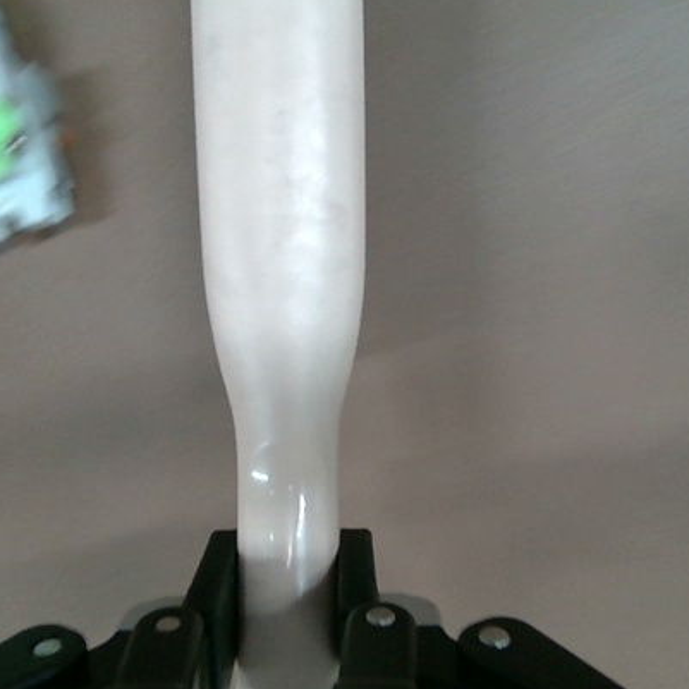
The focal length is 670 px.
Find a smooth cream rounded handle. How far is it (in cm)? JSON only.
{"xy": [279, 21], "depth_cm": 12.7}
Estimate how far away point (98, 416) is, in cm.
22.6
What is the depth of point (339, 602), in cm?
12.7
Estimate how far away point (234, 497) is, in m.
0.219
